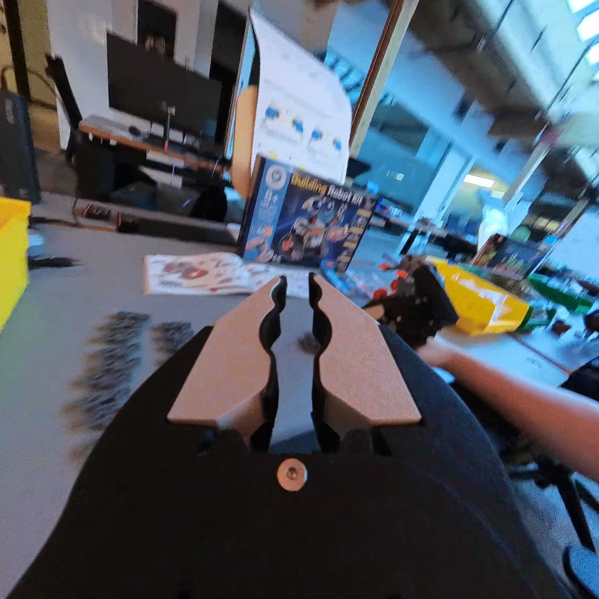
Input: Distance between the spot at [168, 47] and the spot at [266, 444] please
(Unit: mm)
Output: 4729 mm
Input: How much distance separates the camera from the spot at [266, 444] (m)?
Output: 0.242 m
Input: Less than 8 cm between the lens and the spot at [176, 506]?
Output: Yes
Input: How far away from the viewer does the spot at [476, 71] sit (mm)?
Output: 4697 mm
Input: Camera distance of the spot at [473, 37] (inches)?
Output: 152.3 in
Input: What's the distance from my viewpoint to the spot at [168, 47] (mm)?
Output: 3183 mm
